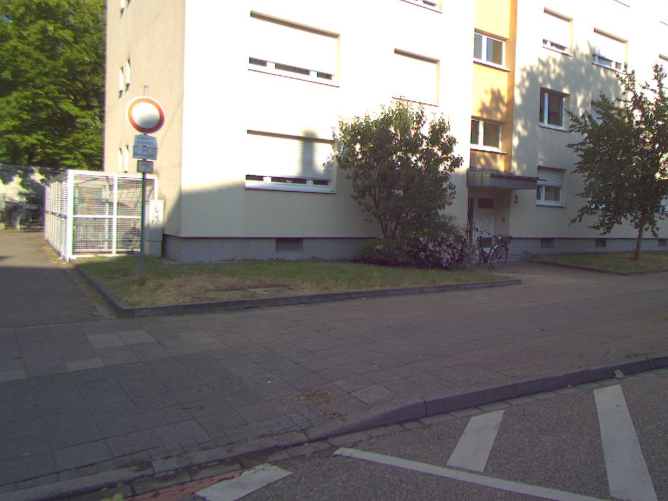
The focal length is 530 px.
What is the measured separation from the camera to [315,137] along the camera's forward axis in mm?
14136

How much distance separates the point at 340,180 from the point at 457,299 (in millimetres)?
6139

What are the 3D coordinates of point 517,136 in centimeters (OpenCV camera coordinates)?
(630, -376, 1757)

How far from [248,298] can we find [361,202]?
7.06 meters

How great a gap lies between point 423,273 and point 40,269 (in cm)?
828

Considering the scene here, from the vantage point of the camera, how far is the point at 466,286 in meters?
10.6

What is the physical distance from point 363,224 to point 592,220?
1064 centimetres

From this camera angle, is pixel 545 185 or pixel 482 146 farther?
pixel 545 185

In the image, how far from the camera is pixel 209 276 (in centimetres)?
1040

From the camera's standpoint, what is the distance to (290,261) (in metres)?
13.4

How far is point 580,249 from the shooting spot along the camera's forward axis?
1989 centimetres

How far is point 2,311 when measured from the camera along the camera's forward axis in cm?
749

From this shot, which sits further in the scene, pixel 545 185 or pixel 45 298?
pixel 545 185

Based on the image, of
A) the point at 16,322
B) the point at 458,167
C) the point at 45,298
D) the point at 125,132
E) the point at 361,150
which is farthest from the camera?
the point at 125,132

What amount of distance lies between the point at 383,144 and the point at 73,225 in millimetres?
8570

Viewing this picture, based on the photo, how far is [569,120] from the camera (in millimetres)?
19034

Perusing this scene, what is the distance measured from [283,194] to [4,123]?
13489 millimetres

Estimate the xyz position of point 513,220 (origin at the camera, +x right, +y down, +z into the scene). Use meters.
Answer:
(6.18, -1.00, 17.80)

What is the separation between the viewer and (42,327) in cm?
653

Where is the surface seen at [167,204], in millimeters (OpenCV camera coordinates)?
(-3978, -1086, 13549)

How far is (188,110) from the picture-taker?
40.6 feet

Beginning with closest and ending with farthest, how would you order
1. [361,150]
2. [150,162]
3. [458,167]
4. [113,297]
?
[113,297] < [361,150] < [150,162] < [458,167]

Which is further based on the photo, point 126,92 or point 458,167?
point 126,92
